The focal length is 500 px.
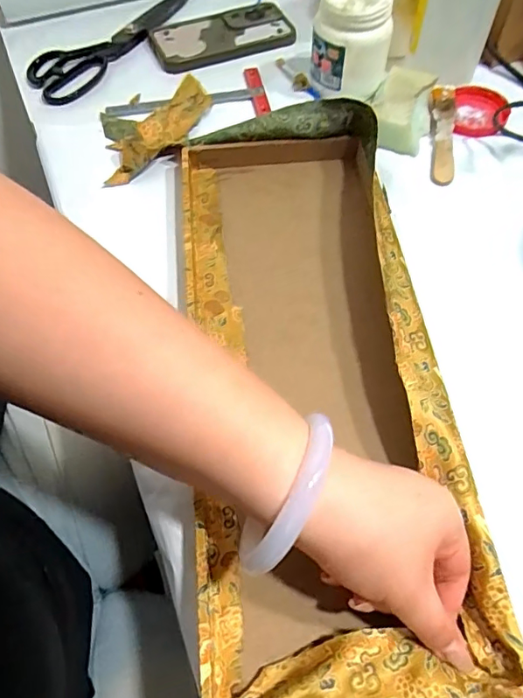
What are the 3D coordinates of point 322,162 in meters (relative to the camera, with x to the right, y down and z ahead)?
(0.058, -0.179, 0.480)

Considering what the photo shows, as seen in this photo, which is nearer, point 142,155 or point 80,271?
point 80,271

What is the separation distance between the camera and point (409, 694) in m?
0.256

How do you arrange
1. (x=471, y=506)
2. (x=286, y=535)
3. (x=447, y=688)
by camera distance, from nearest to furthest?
1. (x=286, y=535)
2. (x=447, y=688)
3. (x=471, y=506)

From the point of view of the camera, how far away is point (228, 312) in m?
0.399

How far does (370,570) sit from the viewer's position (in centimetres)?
23.9

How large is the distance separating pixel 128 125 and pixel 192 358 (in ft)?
1.219

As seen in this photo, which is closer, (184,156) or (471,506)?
(471,506)

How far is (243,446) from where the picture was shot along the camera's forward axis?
0.762 feet

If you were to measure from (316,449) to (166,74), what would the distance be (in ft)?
1.660

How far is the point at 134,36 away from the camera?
58.7cm

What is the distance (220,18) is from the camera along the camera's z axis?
594 mm

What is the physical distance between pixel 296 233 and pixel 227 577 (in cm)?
28.1

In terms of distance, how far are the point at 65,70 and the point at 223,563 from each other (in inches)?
21.91

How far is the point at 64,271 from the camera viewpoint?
0.766 ft

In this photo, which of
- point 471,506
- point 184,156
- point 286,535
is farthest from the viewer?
point 184,156

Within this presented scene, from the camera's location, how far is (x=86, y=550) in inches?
18.52

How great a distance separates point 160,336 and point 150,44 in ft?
1.647

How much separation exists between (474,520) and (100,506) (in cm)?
32.4

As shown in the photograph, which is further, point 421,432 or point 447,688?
point 421,432

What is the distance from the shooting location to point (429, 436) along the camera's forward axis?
31.0cm

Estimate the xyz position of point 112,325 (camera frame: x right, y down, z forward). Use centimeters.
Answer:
(-6.8, -1.1, 23.0)

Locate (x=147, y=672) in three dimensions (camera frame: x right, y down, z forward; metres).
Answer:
(-0.093, 0.264, 0.416)
